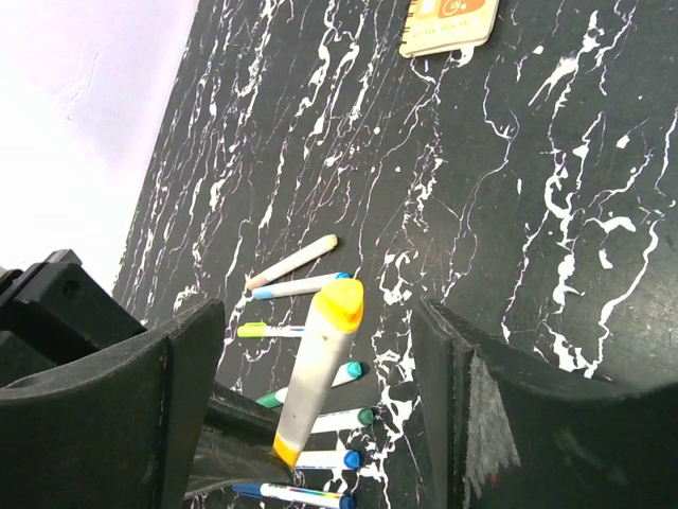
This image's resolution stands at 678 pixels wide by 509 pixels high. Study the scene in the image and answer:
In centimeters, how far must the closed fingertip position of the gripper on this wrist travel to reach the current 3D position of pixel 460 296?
15.9

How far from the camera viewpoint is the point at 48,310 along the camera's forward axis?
0.146 metres

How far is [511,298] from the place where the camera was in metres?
0.257

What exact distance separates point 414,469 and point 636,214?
0.673 feet

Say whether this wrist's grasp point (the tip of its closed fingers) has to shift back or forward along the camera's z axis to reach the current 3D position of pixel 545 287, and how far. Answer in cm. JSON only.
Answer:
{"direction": "forward", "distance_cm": 9.6}

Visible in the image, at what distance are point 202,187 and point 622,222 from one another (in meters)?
0.484

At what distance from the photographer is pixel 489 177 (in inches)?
11.15

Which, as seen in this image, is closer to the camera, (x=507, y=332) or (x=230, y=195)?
(x=507, y=332)

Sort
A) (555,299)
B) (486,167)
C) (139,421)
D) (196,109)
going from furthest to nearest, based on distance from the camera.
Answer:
(196,109), (486,167), (555,299), (139,421)

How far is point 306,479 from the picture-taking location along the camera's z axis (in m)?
0.339

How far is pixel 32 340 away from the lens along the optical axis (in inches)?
5.88

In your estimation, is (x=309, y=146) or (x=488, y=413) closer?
(x=488, y=413)

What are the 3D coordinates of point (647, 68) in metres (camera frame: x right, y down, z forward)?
(0.173, -0.106, 0.231)

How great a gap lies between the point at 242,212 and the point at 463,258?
0.285m

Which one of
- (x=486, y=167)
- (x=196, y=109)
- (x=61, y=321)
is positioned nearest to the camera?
(x=61, y=321)

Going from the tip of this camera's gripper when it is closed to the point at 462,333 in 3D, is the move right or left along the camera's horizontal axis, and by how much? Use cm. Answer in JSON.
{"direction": "right", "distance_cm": 3.9}

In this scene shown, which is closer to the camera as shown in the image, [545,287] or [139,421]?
[139,421]

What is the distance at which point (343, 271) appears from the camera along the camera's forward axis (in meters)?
0.357

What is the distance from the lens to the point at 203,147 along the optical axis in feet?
1.918

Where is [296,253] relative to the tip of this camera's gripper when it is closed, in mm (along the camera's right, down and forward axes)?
(-33, -21, 242)

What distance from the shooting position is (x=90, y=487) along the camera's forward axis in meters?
0.066

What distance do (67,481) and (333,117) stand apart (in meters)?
0.388

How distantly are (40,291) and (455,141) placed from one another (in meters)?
0.268

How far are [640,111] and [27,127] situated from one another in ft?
2.449

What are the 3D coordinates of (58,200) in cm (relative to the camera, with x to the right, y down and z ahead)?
(-45.0, -9.2, 66.0)

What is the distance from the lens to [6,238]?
0.628 metres

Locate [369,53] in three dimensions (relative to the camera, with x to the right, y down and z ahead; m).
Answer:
(0.028, -0.192, 0.390)
